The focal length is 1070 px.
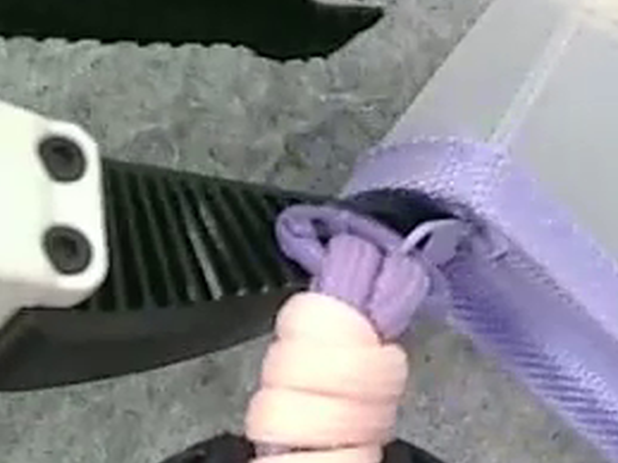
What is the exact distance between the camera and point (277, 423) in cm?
11.1

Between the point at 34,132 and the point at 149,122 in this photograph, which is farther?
the point at 149,122

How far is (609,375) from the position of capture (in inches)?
6.10

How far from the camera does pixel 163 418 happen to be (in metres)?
0.265

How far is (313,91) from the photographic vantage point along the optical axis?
11.01 inches

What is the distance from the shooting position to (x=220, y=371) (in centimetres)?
26.7

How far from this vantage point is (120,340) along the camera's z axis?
0.400 ft

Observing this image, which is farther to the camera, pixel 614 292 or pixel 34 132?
pixel 614 292

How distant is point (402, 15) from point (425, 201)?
14.6 centimetres

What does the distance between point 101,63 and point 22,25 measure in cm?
12.9

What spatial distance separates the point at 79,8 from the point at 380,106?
139 millimetres

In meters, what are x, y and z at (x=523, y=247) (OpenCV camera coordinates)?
(0.029, 0.002, 0.144)

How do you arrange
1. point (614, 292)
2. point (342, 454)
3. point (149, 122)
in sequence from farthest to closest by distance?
point (149, 122)
point (614, 292)
point (342, 454)

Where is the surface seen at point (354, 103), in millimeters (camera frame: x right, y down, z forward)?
(12, -33, 279)

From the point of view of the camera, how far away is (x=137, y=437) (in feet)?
0.865

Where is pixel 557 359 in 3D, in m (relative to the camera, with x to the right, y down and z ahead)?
(0.037, 0.019, 0.158)

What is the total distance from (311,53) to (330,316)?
6.5cm

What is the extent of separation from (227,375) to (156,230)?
14.4cm

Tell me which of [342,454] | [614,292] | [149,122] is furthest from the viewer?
[149,122]

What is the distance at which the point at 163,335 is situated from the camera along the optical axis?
12.5cm

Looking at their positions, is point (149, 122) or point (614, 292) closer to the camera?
point (614, 292)

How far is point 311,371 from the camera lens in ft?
0.363

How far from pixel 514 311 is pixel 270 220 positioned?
0.132ft
